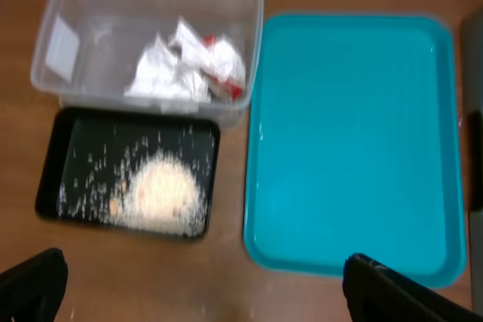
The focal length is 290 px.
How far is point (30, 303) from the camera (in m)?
0.078
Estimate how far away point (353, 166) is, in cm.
44.6
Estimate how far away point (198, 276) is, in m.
0.438
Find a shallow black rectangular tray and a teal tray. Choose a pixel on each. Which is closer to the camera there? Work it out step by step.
Shallow black rectangular tray: pixel (93, 134), depth: about 49.5 cm
Teal tray: pixel (353, 188), depth: about 44.0 cm
Compare the depths: 44.0 < 49.5
Closer: teal tray
